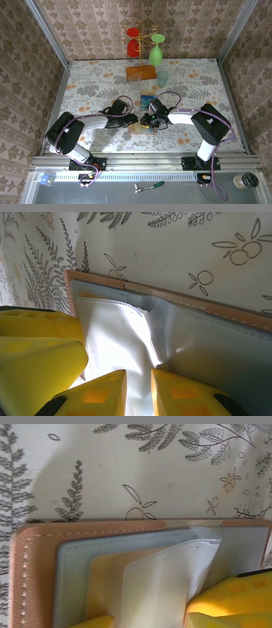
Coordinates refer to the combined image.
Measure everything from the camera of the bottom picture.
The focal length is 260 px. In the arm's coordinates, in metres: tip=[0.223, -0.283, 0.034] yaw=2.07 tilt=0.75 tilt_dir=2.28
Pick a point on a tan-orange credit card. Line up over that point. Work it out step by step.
Tan-orange credit card: pixel (106, 583)
Spot straight below the gripper: (130, 612)
Error right in the image ≈ -0.010 m
Error up in the image ≈ 0.016 m
Image right, in the arm's axes = (cos(yaw), sin(yaw)) = (cos(2.07), sin(2.07)) = (-0.479, 0.878)
Image up, in the arm's axes = (-sin(yaw), cos(yaw)) = (-0.878, -0.479)
Move = error right × image right + error up × image up = -0.010 × (-0.479, 0.878) + 0.016 × (-0.878, -0.479) = (-0.009, -0.016) m
New position = tip + move = (0.223, -0.283) + (-0.009, -0.016) = (0.214, -0.299) m
Length of the move = √((-0.009)² + (-0.016)²) = 0.018 m
Lined up already (within 0.02 m)? 0.018 < 0.02, so yes
